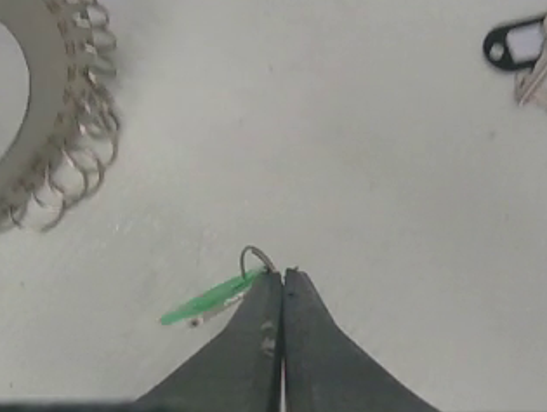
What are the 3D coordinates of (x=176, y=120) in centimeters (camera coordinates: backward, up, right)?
(-28.7, 3.6, -4.1)

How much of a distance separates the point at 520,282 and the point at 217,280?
0.12 metres

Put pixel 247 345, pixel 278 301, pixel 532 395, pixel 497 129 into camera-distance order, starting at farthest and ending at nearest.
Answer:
1. pixel 497 129
2. pixel 532 395
3. pixel 278 301
4. pixel 247 345

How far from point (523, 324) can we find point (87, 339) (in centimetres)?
17.6

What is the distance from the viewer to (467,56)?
294mm

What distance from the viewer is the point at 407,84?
0.29 m

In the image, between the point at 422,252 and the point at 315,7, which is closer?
the point at 422,252

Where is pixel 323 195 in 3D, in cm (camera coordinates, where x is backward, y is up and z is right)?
(-28.2, 0.4, 2.1)

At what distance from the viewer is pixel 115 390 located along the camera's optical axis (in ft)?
0.87

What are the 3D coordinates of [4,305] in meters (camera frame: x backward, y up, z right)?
(-0.272, -0.040, -0.108)

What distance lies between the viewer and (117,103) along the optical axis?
0.29 meters

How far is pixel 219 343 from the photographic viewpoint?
10.3 cm

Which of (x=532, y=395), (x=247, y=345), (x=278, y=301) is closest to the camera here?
(x=247, y=345)

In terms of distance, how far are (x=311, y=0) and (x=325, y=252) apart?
0.11 m

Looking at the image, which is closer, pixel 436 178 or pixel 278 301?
pixel 278 301

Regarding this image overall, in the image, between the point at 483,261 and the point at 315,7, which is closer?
the point at 483,261

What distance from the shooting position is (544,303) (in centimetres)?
27.4

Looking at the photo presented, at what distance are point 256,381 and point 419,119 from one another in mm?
220

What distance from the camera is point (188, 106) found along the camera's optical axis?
0.947 ft

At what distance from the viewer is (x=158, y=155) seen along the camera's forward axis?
28.4 cm

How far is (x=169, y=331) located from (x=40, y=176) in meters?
0.08

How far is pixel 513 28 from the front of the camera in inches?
11.65

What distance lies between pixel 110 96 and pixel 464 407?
0.19 m
